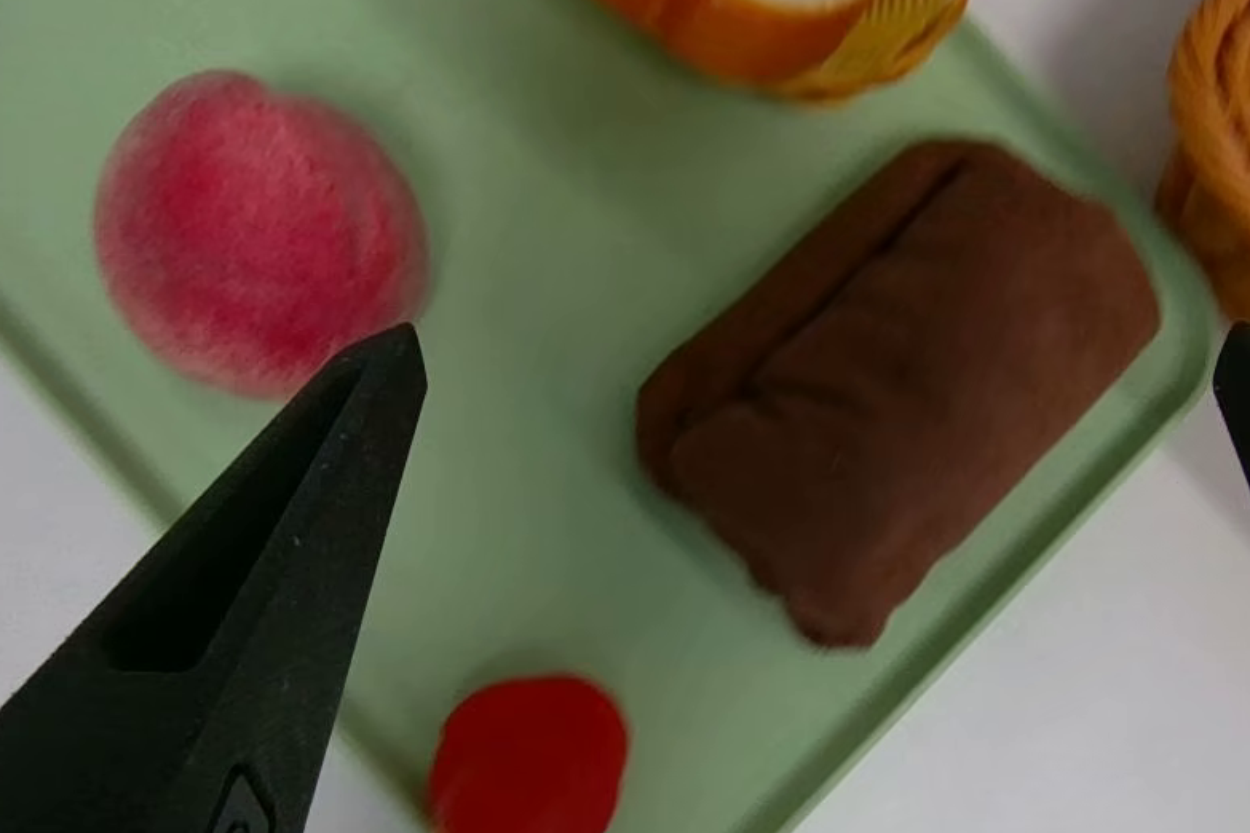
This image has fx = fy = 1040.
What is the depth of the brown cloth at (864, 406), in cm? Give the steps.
Actual span: about 12.3 cm
Edges: (728, 543), (1074, 196)
Span in the image = sqrt((1074 - 728)^2 + (543 - 196)^2) = 490 px
Depth = focal length * actual span / span in the image = 1040 * 12.3 / 490 = 26.1 cm
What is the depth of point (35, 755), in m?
0.07
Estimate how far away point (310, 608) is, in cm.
8.7
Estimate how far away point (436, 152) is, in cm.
29.2
